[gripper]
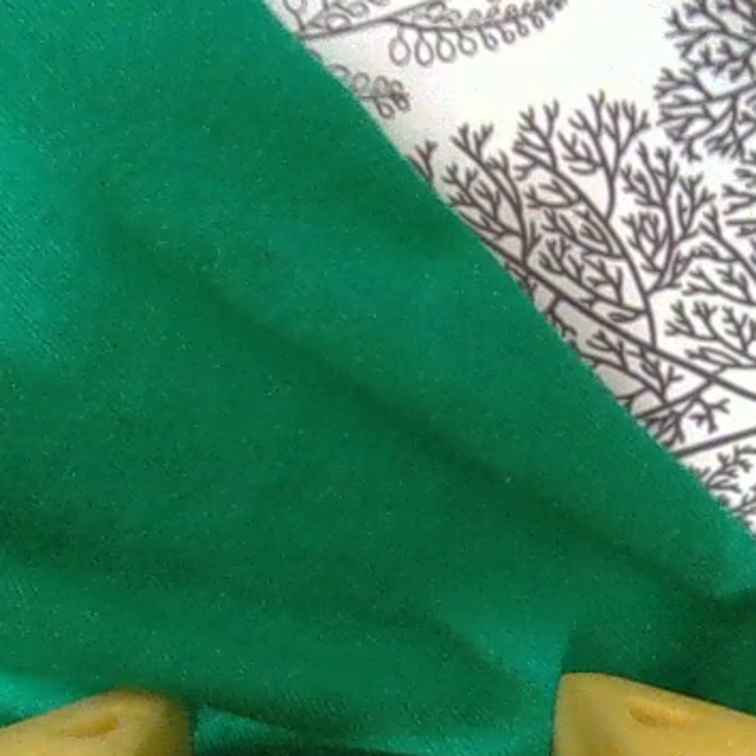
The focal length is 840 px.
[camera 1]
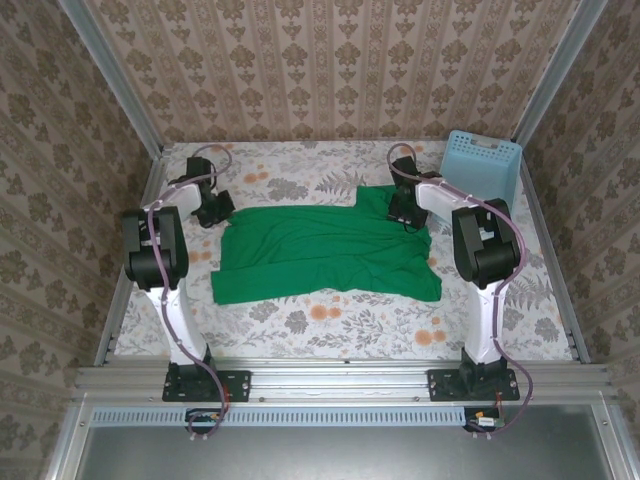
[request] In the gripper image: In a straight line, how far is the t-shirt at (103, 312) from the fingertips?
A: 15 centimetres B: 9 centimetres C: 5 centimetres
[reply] C
